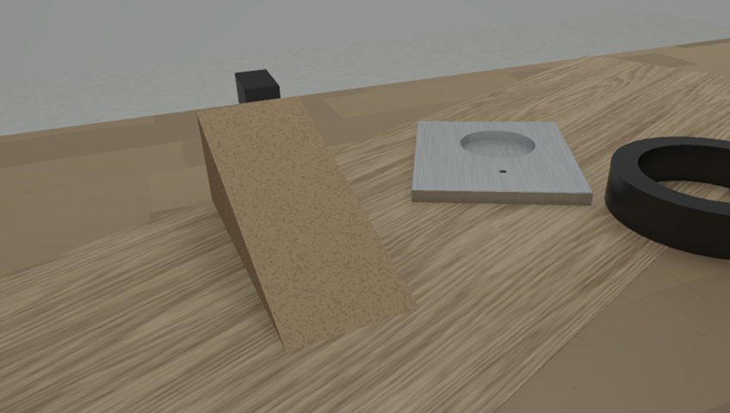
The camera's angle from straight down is 62°.
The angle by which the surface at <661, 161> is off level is 90°.
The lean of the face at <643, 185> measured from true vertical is 89°.
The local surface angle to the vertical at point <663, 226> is 0°.
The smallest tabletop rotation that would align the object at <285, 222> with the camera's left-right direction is 66°.
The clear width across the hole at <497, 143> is 2 in.
